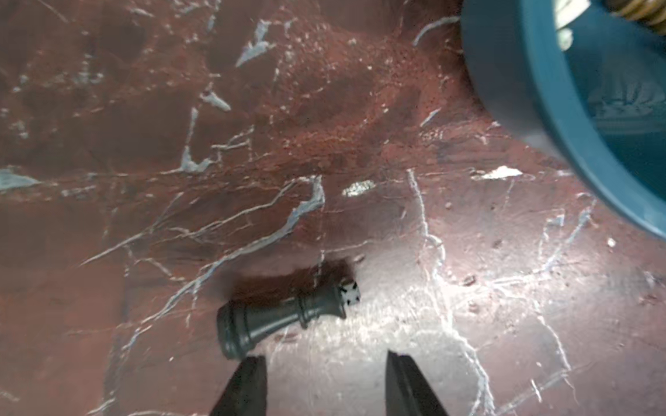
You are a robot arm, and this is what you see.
The additional distance from the camera to pixel [134, 34], beyond pixel [244, 405], is 4.0 centimeters.
Seen from the camera, pixel [287, 409] lies at a depth of 15.8 centimeters.
Pixel [193, 179] is at a depth of 13.4 centimeters.
Taking depth into account, pixel [398, 226] and pixel [75, 77] are 11.9 centimeters apart.
The estimated depth of pixel [398, 226] from the camera is 14.1 centimeters.
Pixel [75, 77] sits 12.4 centimeters from the camera.
The distance from the camera to pixel [243, 411] is 7.9 centimeters.
